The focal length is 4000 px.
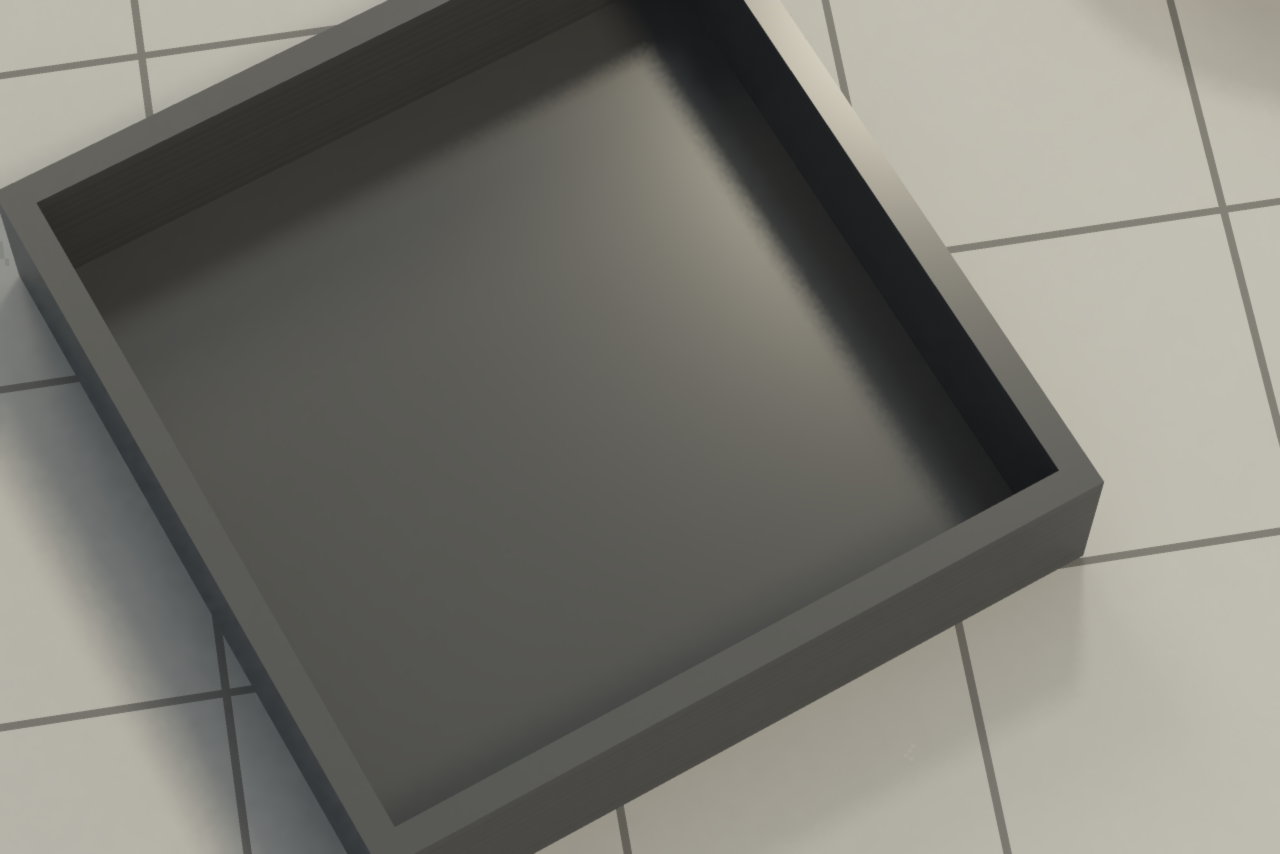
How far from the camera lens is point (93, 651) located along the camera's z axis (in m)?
0.605

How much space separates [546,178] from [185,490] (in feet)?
0.285

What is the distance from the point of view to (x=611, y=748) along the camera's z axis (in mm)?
570

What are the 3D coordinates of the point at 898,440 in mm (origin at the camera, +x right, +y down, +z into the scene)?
(40, 2, 617)

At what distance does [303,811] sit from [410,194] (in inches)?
4.04

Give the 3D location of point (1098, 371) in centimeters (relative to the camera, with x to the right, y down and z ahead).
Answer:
(7.2, -0.9, 62.6)

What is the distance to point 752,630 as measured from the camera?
1.982 feet

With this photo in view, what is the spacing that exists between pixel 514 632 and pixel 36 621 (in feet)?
0.239

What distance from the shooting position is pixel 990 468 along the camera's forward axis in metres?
0.615

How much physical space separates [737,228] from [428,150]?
0.167 feet

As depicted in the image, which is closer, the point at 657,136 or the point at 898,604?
the point at 898,604

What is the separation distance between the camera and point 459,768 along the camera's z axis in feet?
1.952

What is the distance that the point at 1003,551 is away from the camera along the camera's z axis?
1.934 feet

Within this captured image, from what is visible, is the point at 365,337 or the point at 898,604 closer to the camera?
the point at 898,604

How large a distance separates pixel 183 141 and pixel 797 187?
0.321ft

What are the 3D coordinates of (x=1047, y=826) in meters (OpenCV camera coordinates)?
(0.061, 0.059, 0.595)

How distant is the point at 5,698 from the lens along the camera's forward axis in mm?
602

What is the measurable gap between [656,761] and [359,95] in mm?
120

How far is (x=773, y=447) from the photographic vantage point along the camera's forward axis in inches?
24.27

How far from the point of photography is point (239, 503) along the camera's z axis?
2.008 ft
